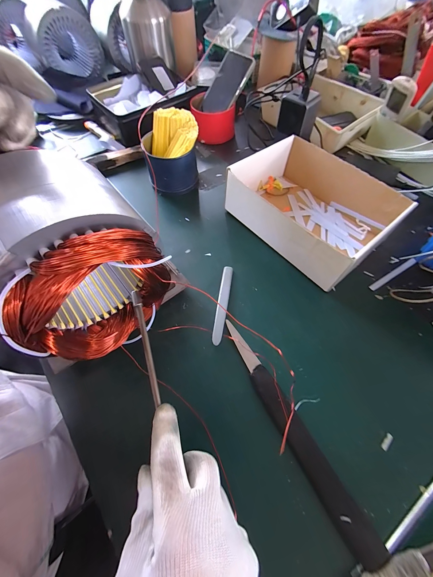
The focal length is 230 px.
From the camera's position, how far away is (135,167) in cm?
50.6

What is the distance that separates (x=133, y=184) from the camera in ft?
1.615

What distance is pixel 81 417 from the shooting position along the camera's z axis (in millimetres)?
420

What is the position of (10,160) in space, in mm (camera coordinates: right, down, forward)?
(-175, -109, 199)

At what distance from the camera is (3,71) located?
0.161 metres

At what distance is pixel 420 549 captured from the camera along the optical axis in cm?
21.3

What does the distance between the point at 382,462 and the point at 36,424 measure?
15.18 inches

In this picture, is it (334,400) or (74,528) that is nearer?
(334,400)

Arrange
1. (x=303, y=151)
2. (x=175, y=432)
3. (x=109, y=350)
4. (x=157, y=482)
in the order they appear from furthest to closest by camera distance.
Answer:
(x=303, y=151)
(x=109, y=350)
(x=175, y=432)
(x=157, y=482)

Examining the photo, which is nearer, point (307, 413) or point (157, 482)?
point (157, 482)

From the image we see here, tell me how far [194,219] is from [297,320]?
257 millimetres

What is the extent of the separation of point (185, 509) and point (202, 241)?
34.7 cm

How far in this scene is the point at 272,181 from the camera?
1.540 feet

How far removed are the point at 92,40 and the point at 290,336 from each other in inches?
34.50

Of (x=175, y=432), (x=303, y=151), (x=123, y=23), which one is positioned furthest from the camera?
(x=123, y=23)

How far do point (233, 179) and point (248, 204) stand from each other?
0.047m

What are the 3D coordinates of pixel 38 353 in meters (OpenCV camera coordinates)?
(-0.143, 0.052, 0.188)

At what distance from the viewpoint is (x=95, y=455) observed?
0.397 meters

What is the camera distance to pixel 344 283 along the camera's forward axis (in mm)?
369

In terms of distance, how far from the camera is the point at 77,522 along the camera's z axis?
0.332m

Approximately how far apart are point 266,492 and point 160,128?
55.9 centimetres

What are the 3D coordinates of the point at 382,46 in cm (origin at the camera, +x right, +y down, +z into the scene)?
(47.4, -69.4, 67.2)
